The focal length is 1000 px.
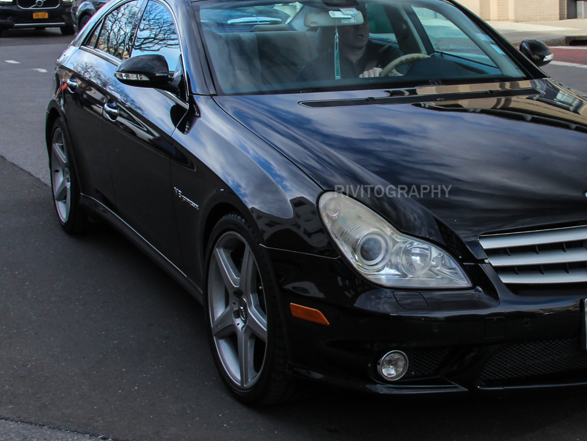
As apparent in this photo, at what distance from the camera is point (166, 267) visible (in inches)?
177

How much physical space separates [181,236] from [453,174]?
1346 mm

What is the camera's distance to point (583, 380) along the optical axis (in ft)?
10.5

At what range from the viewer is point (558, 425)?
344 centimetres

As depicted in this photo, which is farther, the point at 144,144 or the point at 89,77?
the point at 89,77

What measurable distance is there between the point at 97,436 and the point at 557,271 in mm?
1677

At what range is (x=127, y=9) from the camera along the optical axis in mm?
5670

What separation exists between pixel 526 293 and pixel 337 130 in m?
1.03

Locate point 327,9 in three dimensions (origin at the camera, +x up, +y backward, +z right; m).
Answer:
(1.01, -4.76, 0.16)

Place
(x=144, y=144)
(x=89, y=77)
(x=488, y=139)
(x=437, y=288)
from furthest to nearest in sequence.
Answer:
(x=89, y=77) → (x=144, y=144) → (x=488, y=139) → (x=437, y=288)

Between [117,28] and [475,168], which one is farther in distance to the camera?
[117,28]

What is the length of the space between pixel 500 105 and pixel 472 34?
102 cm

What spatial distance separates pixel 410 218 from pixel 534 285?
1.47ft

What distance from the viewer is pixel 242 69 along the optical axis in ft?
14.3

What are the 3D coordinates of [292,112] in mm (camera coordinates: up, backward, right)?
(427, -3974, -4)

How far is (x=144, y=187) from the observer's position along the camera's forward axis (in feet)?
15.3

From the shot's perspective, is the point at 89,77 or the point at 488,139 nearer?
the point at 488,139

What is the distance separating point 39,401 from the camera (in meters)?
3.89

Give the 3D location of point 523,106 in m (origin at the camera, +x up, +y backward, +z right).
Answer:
(0.48, -4.16, 0.97)

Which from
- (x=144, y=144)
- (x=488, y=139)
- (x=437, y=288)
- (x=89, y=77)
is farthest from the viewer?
(x=89, y=77)

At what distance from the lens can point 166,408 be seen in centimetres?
377

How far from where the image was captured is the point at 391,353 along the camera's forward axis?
3.12 m

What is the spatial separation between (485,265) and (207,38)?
1951 millimetres
